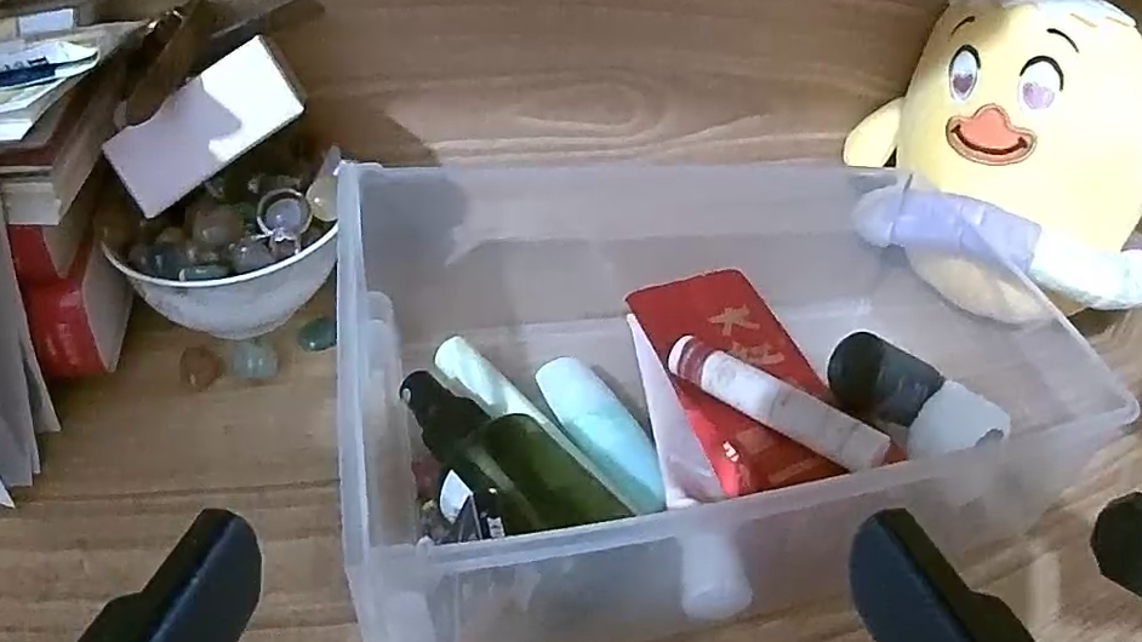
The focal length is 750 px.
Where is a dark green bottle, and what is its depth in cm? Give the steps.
Location: (506, 453)
Opposite edges: (476, 490), (537, 424)
Size in pixels = √((537 − 476)² + (490 − 424)²) = 90 px
Actual size ≈ 2.7 cm
Distance = focal length × actual size / size in pixels = 750 × 2.7 / 90 = 22.5 cm
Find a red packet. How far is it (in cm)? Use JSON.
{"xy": [714, 305], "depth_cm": 29.0}
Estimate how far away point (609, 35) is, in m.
0.341
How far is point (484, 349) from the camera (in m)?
0.305
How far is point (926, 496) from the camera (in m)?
0.184
